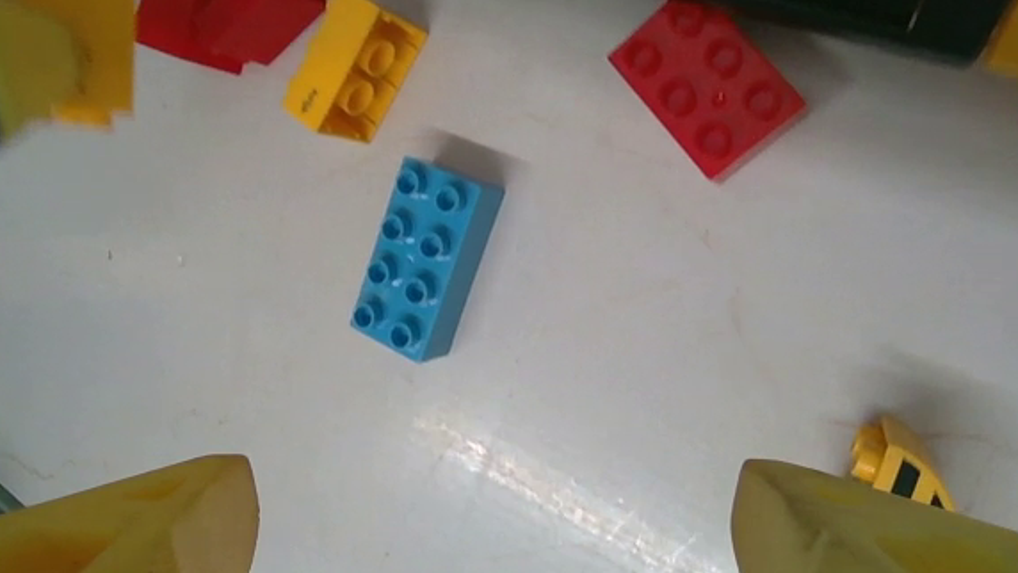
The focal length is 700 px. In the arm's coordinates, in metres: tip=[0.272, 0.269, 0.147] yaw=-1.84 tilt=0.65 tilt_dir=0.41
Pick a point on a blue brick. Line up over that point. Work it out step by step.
Blue brick: pixel (428, 257)
Spot straight below the gripper: (682, 363)
Gap right in the picture ≈ -0.076 m
Gap up in the picture ≈ 0.032 m
Picture right, in the arm's axes = (cos(yaw), sin(yaw)) = (cos(-1.84), sin(-1.84)) = (-0.266, -0.964)
Picture up, in the arm's axes = (-sin(yaw), cos(yaw)) = (0.964, -0.266)
Move = gap right × picture right + gap up × picture up = -0.076 × (-0.266, -0.964) + 0.032 × (0.964, -0.266) = (0.051, 0.065) m
New position = tip + move = (0.272, 0.269) + (0.051, 0.065) = (0.323, 0.334) m
Distance to move = √(0.051² + 0.065²) = 0.083 m
Already lined up (within 0.02 m)? 0.083 ≥ 0.02, so no
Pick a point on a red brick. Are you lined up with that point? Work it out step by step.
Red brick: pixel (707, 82)
Spot straight below the gripper: (682, 363)
Gap right in the picture ≈ 0.011 m
Gap up in the picture ≈ 0.080 m
Picture right, in the arm's axes = (cos(yaw), sin(yaw)) = (cos(-1.84), sin(-1.84)) = (-0.266, -0.964)
Picture up, in the arm's axes = (-sin(yaw), cos(yaw)) = (0.964, -0.266)
Move = gap right × picture right + gap up × picture up = 0.011 × (-0.266, -0.964) + 0.080 × (0.964, -0.266) = (0.074, -0.032) m
New position = tip + move = (0.272, 0.269) + (0.074, -0.032) = (0.346, 0.237) m
Distance to move = √(0.074² + (-0.032)²) = 0.081 m
Lined up (within 0.02 m)? 0.081 ≥ 0.02, so no
